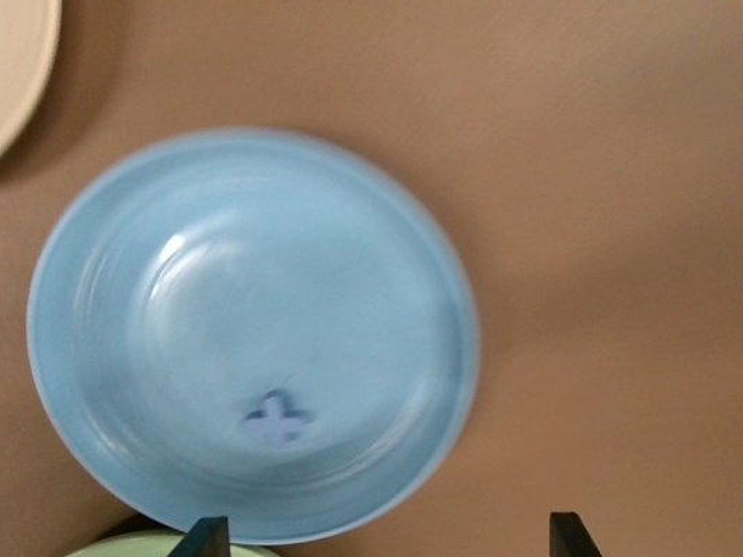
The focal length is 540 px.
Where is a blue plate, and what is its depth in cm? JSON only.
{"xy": [254, 267], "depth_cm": 25.5}
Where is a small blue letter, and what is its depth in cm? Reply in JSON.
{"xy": [276, 420], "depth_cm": 27.3}
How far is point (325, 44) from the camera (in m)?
0.234
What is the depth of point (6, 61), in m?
0.217
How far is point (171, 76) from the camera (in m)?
0.233
